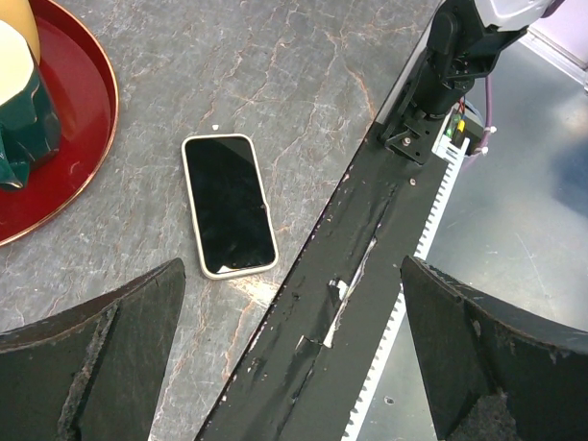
Who's closer to the camera, the point at 149,5 or the point at 536,185?
the point at 149,5
Which is further into the scene, the point at 62,45 or the point at 309,413?
the point at 62,45
Find the real distance, not the image one, between the point at 536,185 and the point at 62,45. [mm] A rough figure will do.
611 mm
How far away does the point at 582,165 sit from the point where this was shot (mm)? A rough figure will do.
562 mm
What distance separates the point at 303,157 from the camera (mm)? A rough figure will do.
434 mm
Quick check: how far is the point at 309,413 from the point at 303,157 (mm)? A rough figure will do.
266 mm
Straight-line distance, the point at 149,5 to the point at 423,240 (mm)? A rough figure will do.
428 mm
